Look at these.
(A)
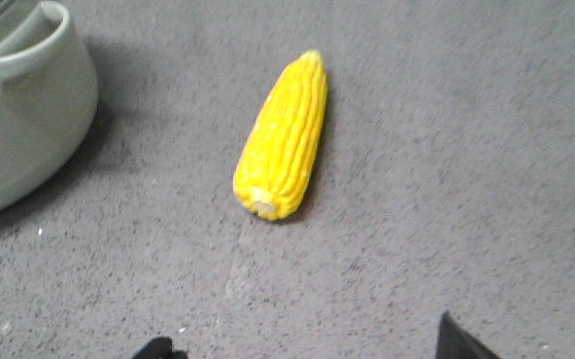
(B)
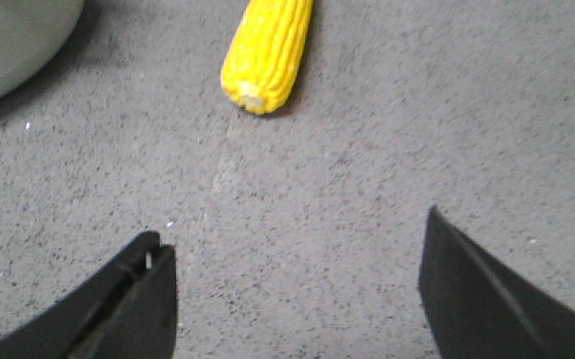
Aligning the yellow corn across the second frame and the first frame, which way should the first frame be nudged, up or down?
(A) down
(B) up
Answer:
B
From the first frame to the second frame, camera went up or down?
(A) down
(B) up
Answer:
A
